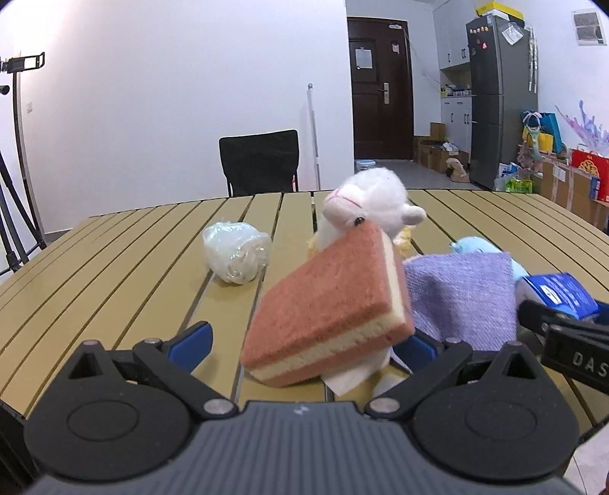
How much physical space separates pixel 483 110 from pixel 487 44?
0.704 meters

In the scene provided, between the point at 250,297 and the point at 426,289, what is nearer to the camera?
the point at 426,289

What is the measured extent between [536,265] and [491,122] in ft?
8.570

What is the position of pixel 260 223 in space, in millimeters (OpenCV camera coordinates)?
(-65, -48, 429)

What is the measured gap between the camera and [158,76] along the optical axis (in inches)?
54.61

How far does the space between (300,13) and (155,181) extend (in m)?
1.444

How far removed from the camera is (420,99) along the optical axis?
11.061 ft

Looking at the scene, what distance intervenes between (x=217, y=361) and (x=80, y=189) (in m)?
2.369

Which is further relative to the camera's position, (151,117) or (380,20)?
(380,20)

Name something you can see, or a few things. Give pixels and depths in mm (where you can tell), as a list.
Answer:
- crumpled clear plastic wrap (236, 255)
- purple woven cloth (461, 301): 152 mm
- white plush animal (365, 206): 167 mm

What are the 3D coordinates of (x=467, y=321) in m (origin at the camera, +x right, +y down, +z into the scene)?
(0.098, 0.040, 0.147)

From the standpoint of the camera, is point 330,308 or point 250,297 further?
point 250,297

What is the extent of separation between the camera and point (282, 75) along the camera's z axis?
1430 mm

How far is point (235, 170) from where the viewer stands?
1224mm

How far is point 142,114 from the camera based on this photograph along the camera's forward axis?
1495 mm

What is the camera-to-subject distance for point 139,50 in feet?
4.212

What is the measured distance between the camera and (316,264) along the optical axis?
0.548 ft

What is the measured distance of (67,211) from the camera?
1782 millimetres
